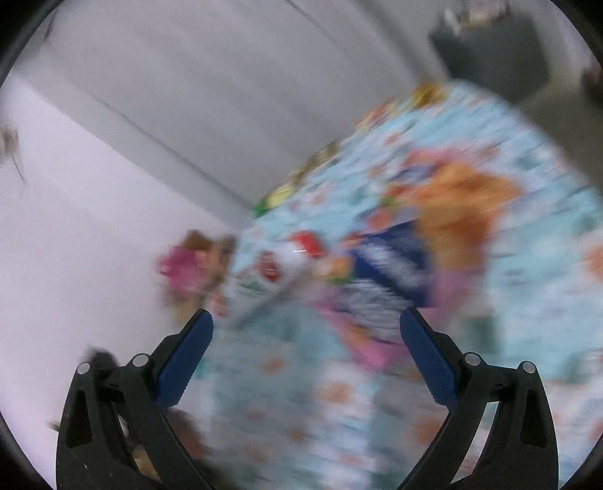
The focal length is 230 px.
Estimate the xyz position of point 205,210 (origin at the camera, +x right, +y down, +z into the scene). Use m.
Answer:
(-0.498, -0.190, 1.088)

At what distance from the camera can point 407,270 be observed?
0.236m

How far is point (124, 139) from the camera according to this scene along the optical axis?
31.86 inches

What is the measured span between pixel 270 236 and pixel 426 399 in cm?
40.5

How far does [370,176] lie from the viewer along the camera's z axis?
0.346 metres

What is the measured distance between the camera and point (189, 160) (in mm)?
1078

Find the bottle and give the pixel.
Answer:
(264, 283)

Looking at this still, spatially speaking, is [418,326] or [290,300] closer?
[418,326]

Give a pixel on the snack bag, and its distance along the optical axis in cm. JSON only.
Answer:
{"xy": [415, 256], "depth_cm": 23.5}

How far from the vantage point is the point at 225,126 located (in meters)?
0.958

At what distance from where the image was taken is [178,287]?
1127mm

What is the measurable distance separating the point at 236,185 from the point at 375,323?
1.166m

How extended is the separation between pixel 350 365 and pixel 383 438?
94 mm

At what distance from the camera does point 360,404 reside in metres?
0.197

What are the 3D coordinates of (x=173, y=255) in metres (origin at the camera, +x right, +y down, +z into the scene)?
(-0.665, 0.038, 1.050)

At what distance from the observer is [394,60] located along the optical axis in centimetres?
70.2

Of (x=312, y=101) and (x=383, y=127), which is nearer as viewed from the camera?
(x=383, y=127)

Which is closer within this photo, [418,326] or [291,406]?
[418,326]

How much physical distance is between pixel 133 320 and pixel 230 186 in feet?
3.135
